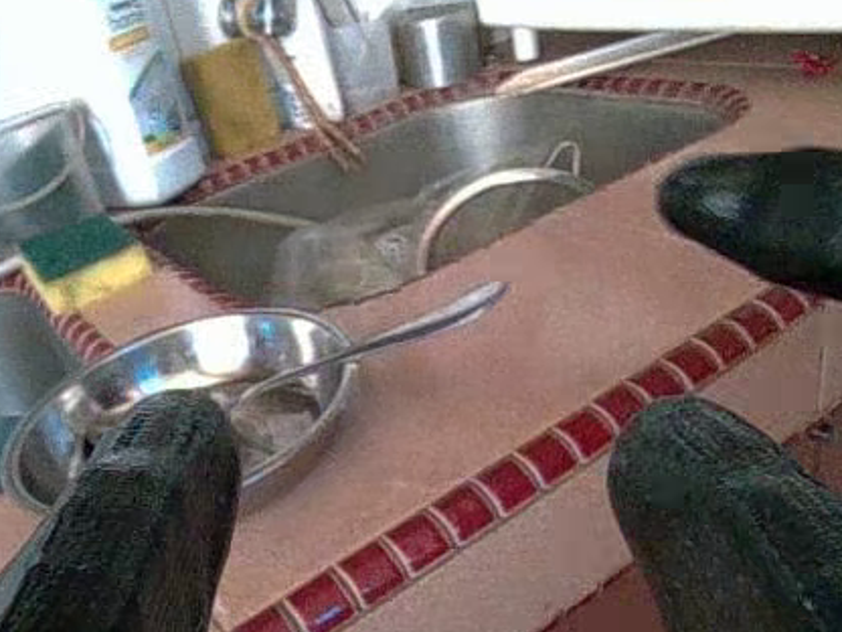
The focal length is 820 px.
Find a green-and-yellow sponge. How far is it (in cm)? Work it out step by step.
Location: (79, 262)
Edges: (33, 284), (134, 237)
Apparent span = sqrt((134 - 33)**2 + (284 - 237)**2) = 111 px
True span ~ 6.9 cm
Distance from the camera = focal length * true span / apparent span = 820 * 6.9 / 111 = 51.0 cm
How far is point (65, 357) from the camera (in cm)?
52.1
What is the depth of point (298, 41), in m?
0.727
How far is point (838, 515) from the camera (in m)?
0.073
